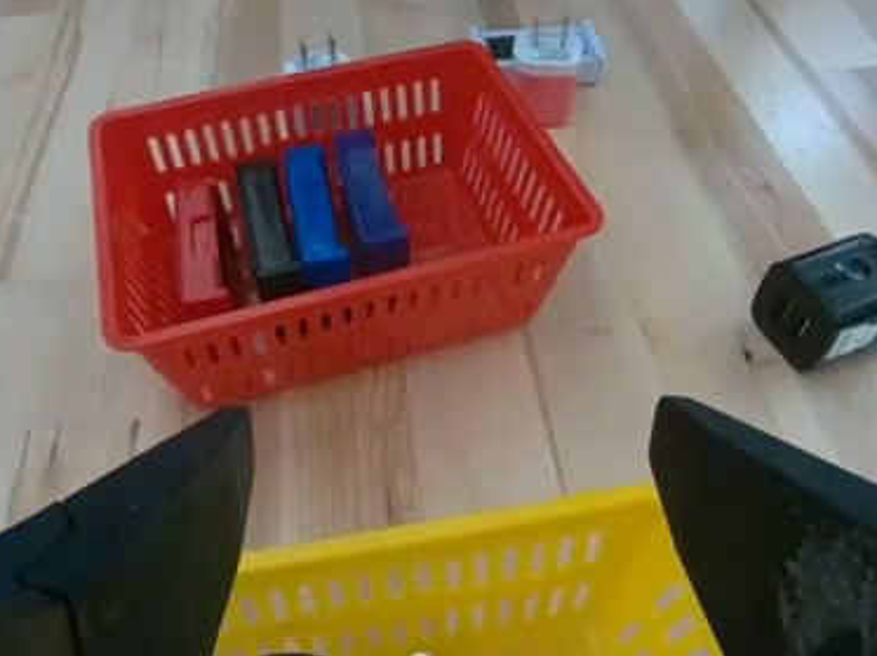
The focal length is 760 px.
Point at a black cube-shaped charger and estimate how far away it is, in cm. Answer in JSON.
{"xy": [840, 302], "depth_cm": 24.2}
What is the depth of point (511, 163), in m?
0.281
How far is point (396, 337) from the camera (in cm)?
25.5
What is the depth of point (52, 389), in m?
0.270
